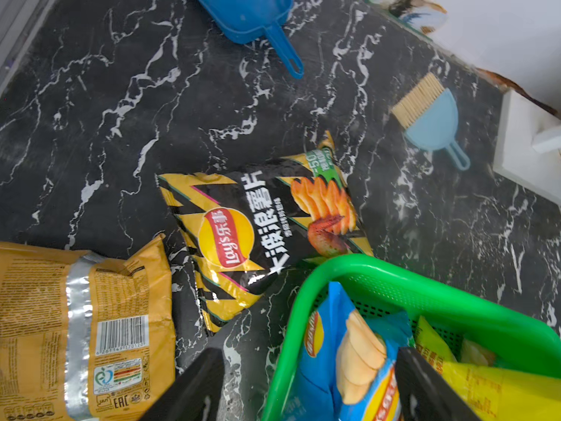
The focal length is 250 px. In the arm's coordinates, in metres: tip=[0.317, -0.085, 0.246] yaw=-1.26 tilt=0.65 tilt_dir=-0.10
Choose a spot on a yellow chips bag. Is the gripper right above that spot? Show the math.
Yellow chips bag: pixel (84, 332)
Going straight down, the gripper lands at: (262, 291)
Offset right in the picture ≈ -0.165 m
Offset up in the picture ≈ -0.033 m
Picture right, in the arm's axes = (cos(yaw), sin(yaw)) = (cos(-1.26), sin(-1.26)) = (0.306, -0.952)
Picture up, in the arm's axes = (-sin(yaw), cos(yaw)) = (0.952, 0.306)
Move = offset right × picture right + offset up × picture up = -0.165 × (0.306, -0.952) + (-0.033) × (0.952, 0.306) = (-0.082, 0.147) m
Goal = tip + move = (0.317, -0.085) + (-0.082, 0.147) = (0.235, 0.062) m
Length of the move = √((-0.082)² + 0.147²) = 0.168 m
Lined up (within 0.02 m)? 0.168 ≥ 0.02, so no
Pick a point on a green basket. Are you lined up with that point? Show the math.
Green basket: pixel (383, 288)
Going straight down, the gripper lands at: (262, 291)
Offset right in the picture ≈ 0.141 m
Offset up in the picture ≈ -0.002 m
Picture right, in the arm's axes = (cos(yaw), sin(yaw)) = (cos(-1.26), sin(-1.26)) = (0.306, -0.952)
Picture up, in the arm's axes = (-sin(yaw), cos(yaw)) = (0.952, 0.306)
Move = offset right × picture right + offset up × picture up = 0.141 × (0.306, -0.952) + (-0.002) × (0.952, 0.306) = (0.041, -0.135) m
Goal = tip + move = (0.317, -0.085) + (0.041, -0.135) = (0.358, -0.220) m
Length of the move = √(0.041² + (-0.135)²) = 0.141 m
Lined up (within 0.02 m)? 0.141 ≥ 0.02, so no
